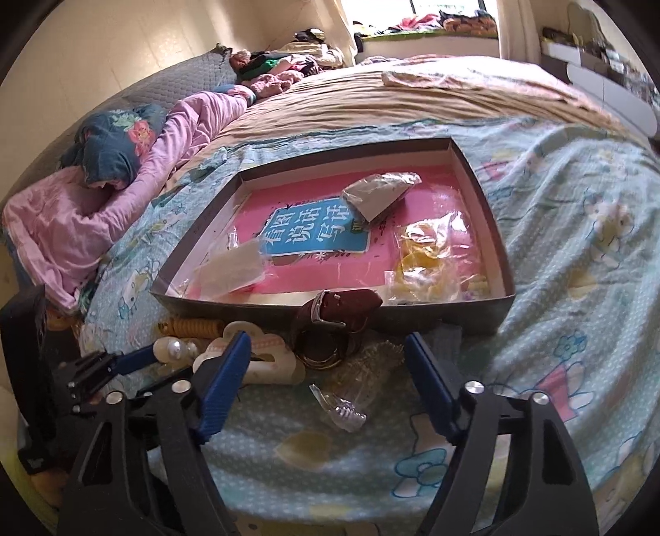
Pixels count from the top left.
depth at the spot at 488,162: 24.2 cm
brown strap (x, y): 342,309
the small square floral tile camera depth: not in the image
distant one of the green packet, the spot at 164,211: green packet not found
